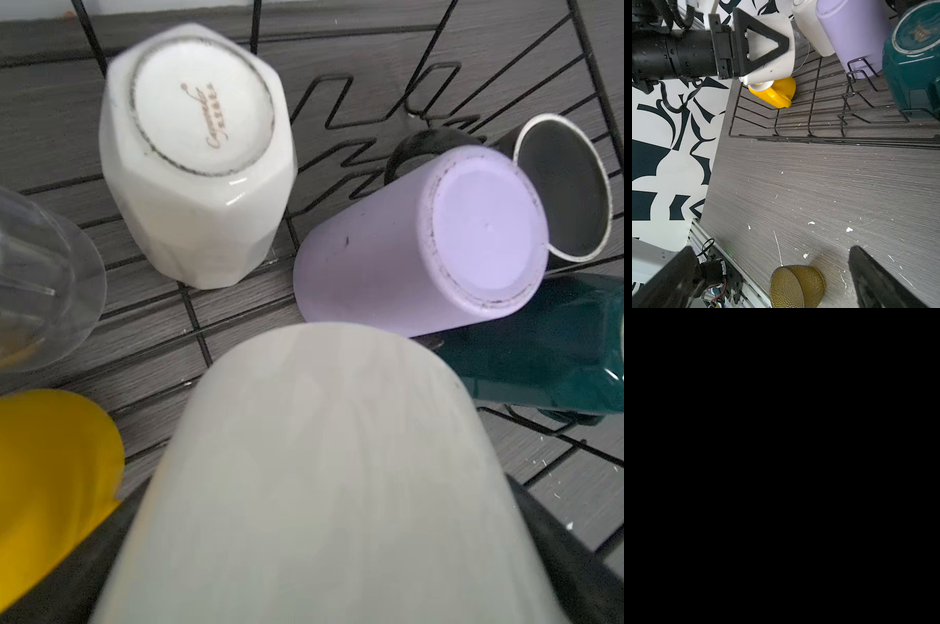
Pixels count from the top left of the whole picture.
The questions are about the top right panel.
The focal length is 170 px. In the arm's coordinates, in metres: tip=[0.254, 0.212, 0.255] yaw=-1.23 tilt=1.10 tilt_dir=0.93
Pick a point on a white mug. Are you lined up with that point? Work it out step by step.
White mug: at (785, 66)
Going straight down, the gripper lands at: (897, 238)
Offset right in the image ≈ -0.056 m
Offset up in the image ≈ 0.222 m
Image right, in the arm's axes = (cos(yaw), sin(yaw)) = (cos(-1.23), sin(-1.23)) = (0.334, -0.942)
Image up, in the arm's axes = (-sin(yaw), cos(yaw)) = (0.942, 0.334)
Move = offset right × image right + offset up × image up = -0.056 × (0.334, -0.942) + 0.222 × (0.942, 0.334) = (0.190, 0.127) m
Target = tip + move = (0.254, 0.212) + (0.190, 0.127) = (0.444, 0.339) m
Distance to move = √(0.190² + 0.127²) = 0.229 m
Lined up (within 0.02 m)? 0.229 ≥ 0.02, so no
